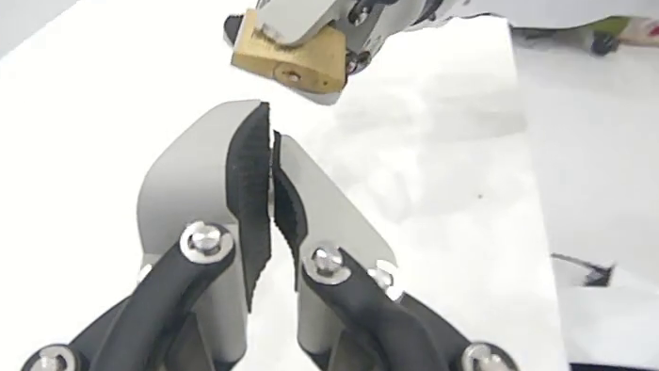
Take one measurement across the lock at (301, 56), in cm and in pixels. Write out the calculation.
Physical span: about 4.5 cm
Opposite edges: (236, 40), (347, 68)
Span in the image = sqrt((347 - 236)^2 + (68 - 40)^2) = 114 px
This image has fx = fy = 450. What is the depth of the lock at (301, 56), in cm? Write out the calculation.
Distance = focal length * physical span / span in the image = 450 * 4.5 / 114 = 17.8 cm
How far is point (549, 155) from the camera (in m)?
1.349
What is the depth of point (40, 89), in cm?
48.2
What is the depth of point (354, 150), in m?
0.432
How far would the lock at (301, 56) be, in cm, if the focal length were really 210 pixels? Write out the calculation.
Distance = focal length * physical span / span in the image = 210 * 4.5 / 114 = 8.3 cm
